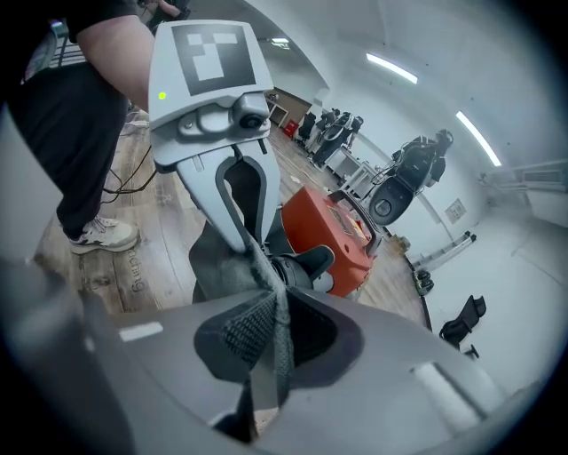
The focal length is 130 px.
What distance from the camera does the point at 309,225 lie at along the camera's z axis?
18.6 centimetres

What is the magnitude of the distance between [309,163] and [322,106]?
281.3cm

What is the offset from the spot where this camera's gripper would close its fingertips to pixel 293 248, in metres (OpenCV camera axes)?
(0.019, -0.013, 0.090)

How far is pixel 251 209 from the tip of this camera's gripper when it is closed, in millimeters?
82

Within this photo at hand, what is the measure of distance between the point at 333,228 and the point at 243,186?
128 millimetres

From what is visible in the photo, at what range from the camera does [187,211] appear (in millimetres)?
528

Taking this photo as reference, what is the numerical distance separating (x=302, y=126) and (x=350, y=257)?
508.4 cm

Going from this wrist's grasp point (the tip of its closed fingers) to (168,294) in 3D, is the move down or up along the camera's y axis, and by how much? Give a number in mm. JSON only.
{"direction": "down", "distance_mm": 173}

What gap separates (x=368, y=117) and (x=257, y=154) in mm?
4903

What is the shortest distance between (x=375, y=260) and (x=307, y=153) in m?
3.59

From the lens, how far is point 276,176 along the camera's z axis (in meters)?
0.14

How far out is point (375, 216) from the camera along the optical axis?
41.04 inches

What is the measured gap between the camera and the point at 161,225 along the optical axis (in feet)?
1.36

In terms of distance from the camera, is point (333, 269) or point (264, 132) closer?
point (264, 132)

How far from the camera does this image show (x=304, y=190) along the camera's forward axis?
0.21 metres

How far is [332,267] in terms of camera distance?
0.17 m

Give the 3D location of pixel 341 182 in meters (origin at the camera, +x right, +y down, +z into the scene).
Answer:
(1.438, -1.000, 3.218)

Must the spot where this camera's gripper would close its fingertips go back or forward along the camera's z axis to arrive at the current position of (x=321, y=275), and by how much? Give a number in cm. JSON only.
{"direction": "forward", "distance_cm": 5.9}

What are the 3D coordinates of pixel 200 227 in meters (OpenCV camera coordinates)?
(-0.364, 0.027, 0.518)

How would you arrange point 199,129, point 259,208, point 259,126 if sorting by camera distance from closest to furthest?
point 199,129
point 259,126
point 259,208

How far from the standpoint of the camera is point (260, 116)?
0.09 metres

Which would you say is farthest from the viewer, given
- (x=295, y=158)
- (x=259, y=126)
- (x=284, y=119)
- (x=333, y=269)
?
(x=284, y=119)

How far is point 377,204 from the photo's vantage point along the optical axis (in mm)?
1064

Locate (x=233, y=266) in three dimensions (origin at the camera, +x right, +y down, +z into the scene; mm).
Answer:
(-50, 44, 124)

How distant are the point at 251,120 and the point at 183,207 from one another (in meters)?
0.61

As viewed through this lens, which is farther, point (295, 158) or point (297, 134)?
point (297, 134)

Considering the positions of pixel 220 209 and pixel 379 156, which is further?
pixel 379 156
